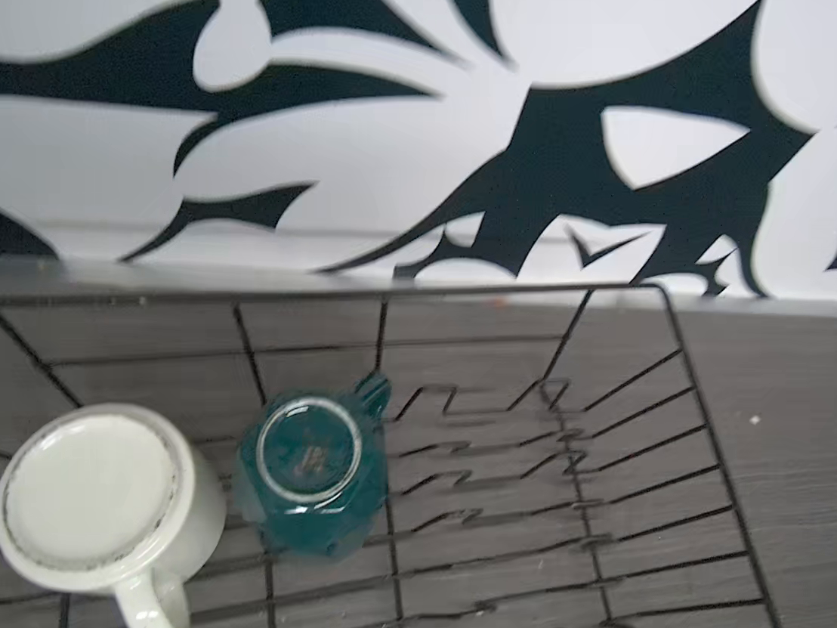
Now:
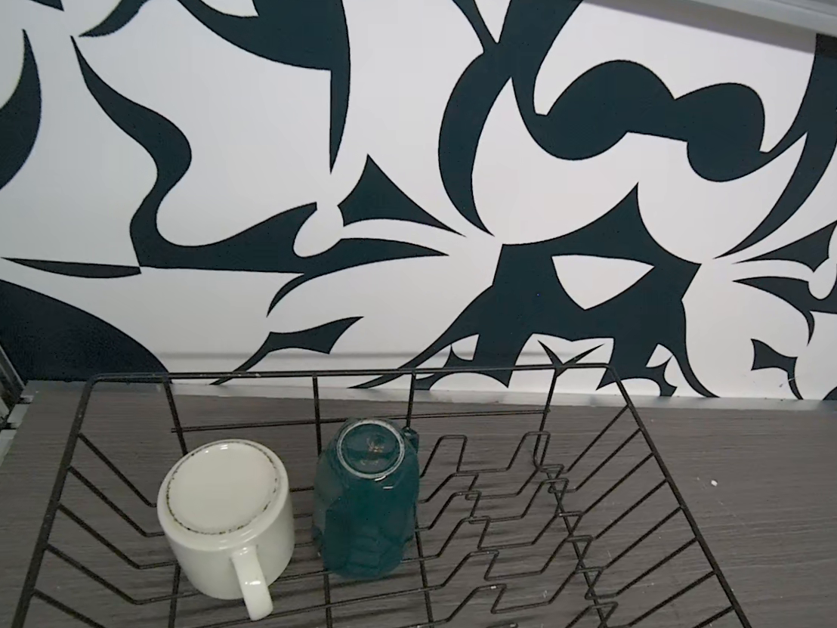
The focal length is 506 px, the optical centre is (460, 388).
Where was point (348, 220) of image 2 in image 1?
[279, 27]
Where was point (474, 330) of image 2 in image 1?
[477, 207]
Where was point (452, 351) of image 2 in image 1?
[446, 234]
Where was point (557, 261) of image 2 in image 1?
[609, 115]
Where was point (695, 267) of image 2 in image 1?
[805, 137]
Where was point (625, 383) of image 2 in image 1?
[666, 279]
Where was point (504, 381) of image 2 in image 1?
[514, 271]
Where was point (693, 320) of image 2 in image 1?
[776, 207]
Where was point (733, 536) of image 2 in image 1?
[767, 489]
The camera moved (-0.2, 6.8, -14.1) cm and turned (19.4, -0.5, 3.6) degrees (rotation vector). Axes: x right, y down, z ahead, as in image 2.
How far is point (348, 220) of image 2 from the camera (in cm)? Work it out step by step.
Match in image 1: (279, 27)
Lens distortion: small, but non-square pixels can throw off triangulation
Depth by eye: about 45.8 cm
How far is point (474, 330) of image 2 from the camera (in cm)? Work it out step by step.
Match in image 1: (477, 207)
Lens distortion: small, but non-square pixels can throw off triangulation
Depth by eye: about 57.7 cm
